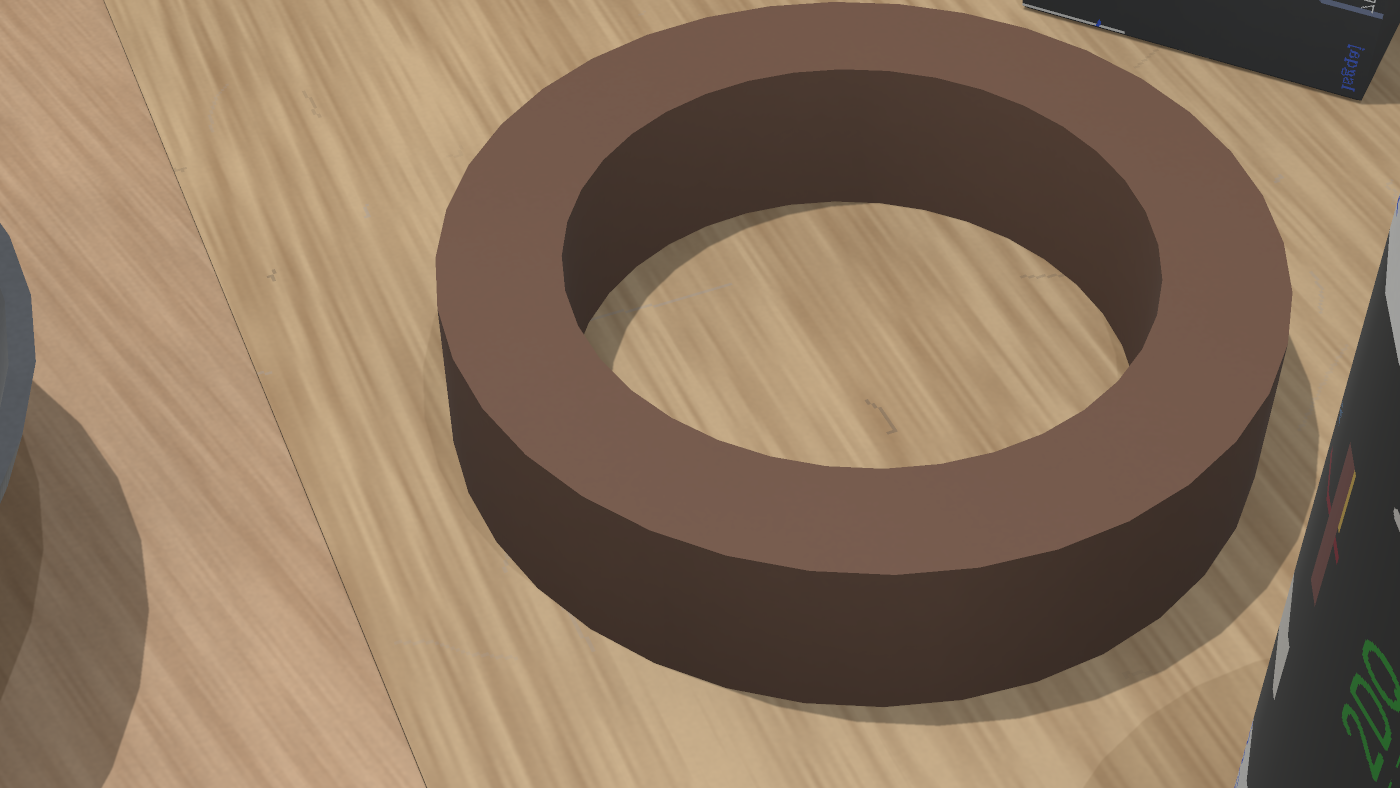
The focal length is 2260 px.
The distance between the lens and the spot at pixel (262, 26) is 14.3 in.
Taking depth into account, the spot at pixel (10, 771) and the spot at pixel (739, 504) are 3.5 in apart.
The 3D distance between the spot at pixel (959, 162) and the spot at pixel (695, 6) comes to 2.6 in.
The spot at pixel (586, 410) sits 10.5 in from the camera.
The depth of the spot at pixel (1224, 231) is 11.4 in.
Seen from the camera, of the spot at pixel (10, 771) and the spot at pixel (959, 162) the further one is the spot at pixel (959, 162).
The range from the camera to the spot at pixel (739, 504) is 10.1 in.
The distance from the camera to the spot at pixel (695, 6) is 14.4 in.
